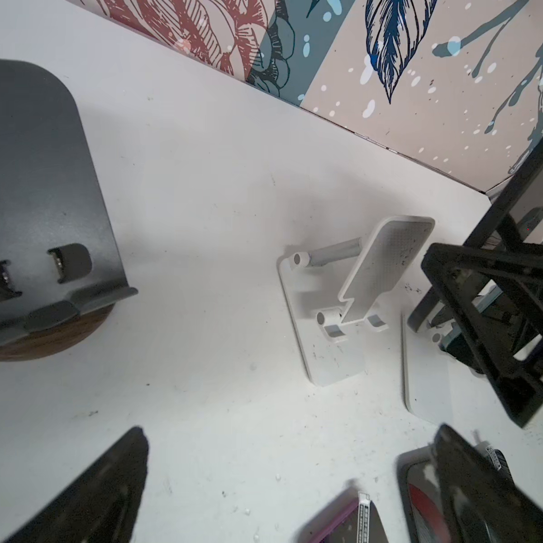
Prompt: how much further forward from fingertips to the white stand located at [333, 310]
Roughly is fine.
Response: about 138 millimetres

Prompt: Is the tool tip left of the white stand located at [333, 310]? Yes or no?
Response: yes

